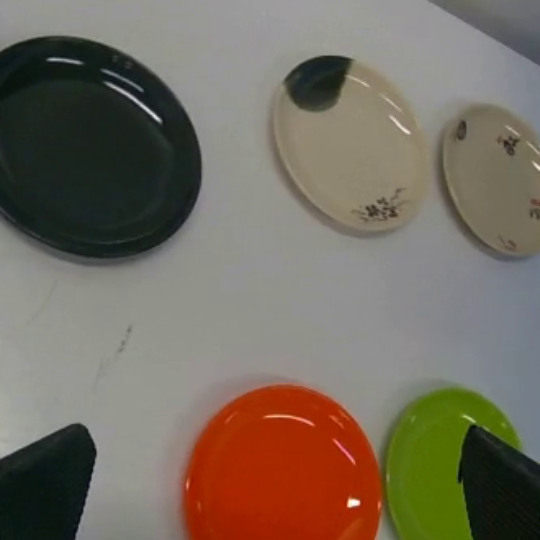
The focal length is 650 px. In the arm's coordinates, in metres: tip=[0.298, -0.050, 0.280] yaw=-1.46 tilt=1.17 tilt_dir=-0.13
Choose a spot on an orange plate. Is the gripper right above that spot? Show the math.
Orange plate: at (283, 496)
Spot straight below the gripper: (64, 478)
Gap right in the picture ≈ 0.145 m
Gap up in the picture ≈ -0.008 m
Picture right, in the arm's axes = (cos(yaw), sin(yaw)) = (cos(-1.46), sin(-1.46)) = (0.111, -0.994)
Picture up, in the arm's axes = (-sin(yaw), cos(yaw)) = (0.994, 0.111)
Move = gap right * picture right + gap up * picture up = 0.145 * (0.111, -0.994) + (-0.008) * (0.994, 0.111) = (0.008, -0.145) m
Goal = tip + move = (0.298, -0.050) + (0.008, -0.145) = (0.306, -0.195) m
Distance to move = sqrt(0.008^2 + (-0.145)^2) = 0.145 m
Lined up (within 0.02 m)? 0.145 >= 0.02, so no
